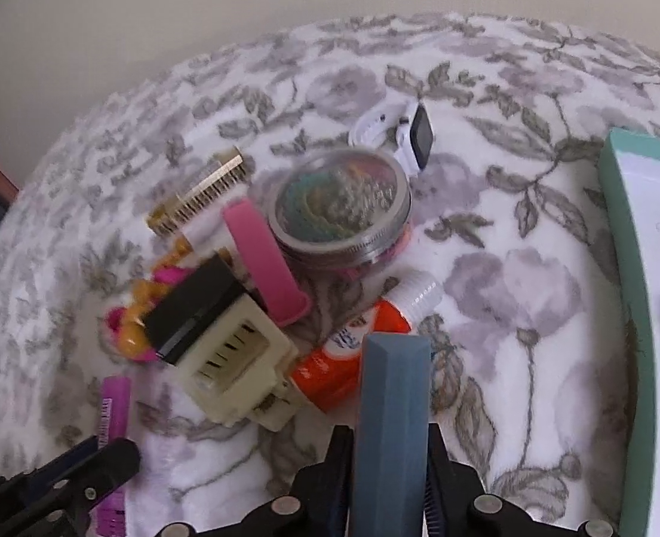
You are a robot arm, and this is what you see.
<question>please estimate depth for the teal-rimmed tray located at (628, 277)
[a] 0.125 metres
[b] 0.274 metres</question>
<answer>a</answer>
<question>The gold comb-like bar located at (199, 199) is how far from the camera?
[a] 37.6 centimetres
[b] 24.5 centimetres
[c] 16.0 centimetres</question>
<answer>b</answer>
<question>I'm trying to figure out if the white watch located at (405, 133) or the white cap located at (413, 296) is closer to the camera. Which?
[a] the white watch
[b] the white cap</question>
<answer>b</answer>
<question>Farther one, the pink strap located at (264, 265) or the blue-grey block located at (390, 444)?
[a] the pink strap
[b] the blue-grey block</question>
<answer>a</answer>
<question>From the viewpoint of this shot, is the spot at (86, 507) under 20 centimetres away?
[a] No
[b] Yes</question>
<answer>b</answer>
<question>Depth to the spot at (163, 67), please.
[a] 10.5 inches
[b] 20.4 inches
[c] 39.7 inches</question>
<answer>b</answer>
